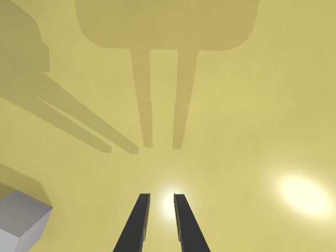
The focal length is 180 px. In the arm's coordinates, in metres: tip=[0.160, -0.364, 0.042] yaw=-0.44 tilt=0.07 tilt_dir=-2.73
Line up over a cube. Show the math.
Cube: pixel (11, 228)
Where the gripper would land: (164, 175)
Gap right in the image ≈ -0.131 m
Gap up in the image ≈ -0.036 m
Image right, in the arm's axes = (cos(yaw), sin(yaw)) = (cos(-0.44), sin(-0.44)) = (0.905, -0.426)
Image up, in the arm's axes = (-sin(yaw), cos(yaw)) = (0.426, 0.905)
Move = gap right * image right + gap up * image up = -0.131 * (0.905, -0.426) + (-0.036) * (0.426, 0.905) = (-0.134, 0.023) m
New position = tip + move = (0.160, -0.364) + (-0.134, 0.023) = (0.026, -0.341) m
Distance to move = sqrt((-0.134)^2 + 0.023^2) = 0.136 m
Lined up before moving (within 0.02 m)? 0.136 >= 0.02, so no
